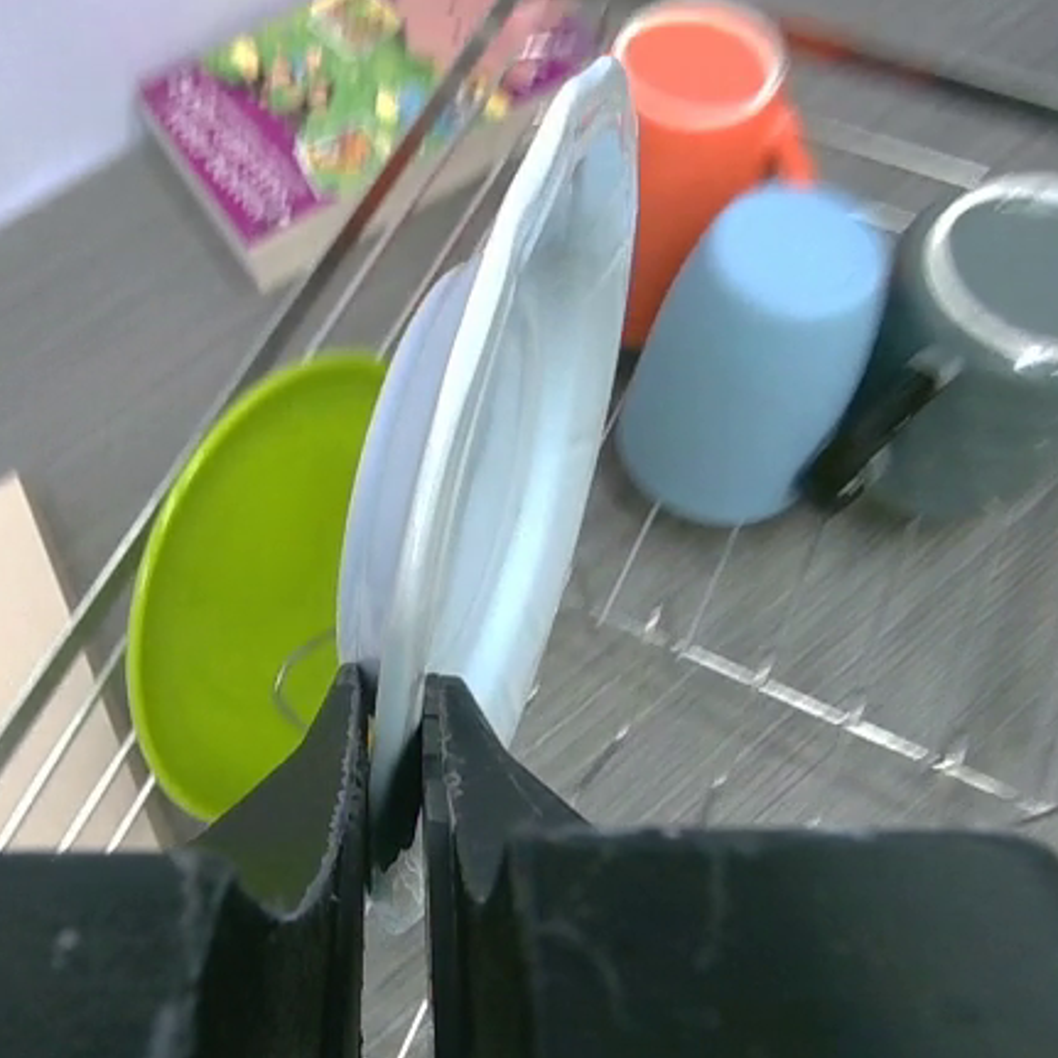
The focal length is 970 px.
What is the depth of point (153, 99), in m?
0.474
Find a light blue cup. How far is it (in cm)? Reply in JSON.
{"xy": [759, 339], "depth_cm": 28.4}
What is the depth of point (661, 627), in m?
0.384
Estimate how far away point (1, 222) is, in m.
0.485
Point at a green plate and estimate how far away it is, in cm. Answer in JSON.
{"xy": [236, 585], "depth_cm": 27.6}
